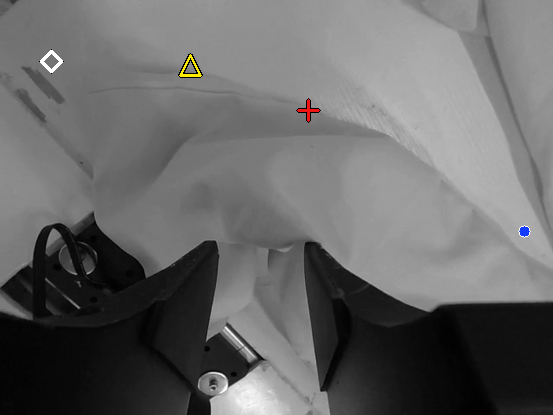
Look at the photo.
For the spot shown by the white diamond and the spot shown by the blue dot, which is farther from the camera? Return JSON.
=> {"result": "spot shown by the blue dot"}
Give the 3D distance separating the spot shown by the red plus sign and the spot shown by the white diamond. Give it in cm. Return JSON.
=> {"result_cm": 18.2}
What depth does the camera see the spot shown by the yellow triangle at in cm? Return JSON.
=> {"result_cm": 23.9}
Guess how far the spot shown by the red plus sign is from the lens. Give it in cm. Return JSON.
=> {"result_cm": 25.1}
